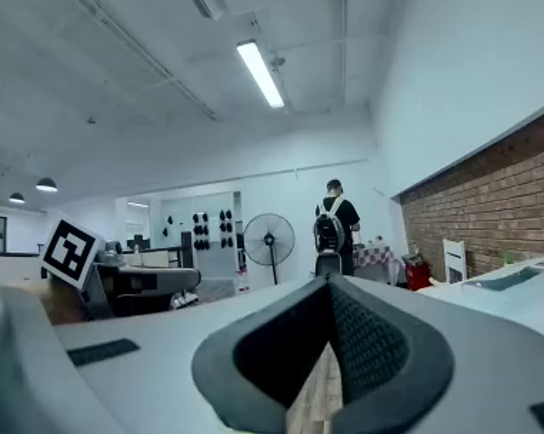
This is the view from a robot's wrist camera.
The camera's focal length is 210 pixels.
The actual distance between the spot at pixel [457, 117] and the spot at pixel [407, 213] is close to two hundred seven centimetres.
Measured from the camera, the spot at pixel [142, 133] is four hundred seventy-three centimetres away.
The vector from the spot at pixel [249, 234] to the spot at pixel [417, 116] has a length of two hundred ninety-three centimetres.
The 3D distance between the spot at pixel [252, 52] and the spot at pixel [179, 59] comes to one hundred thirty centimetres.
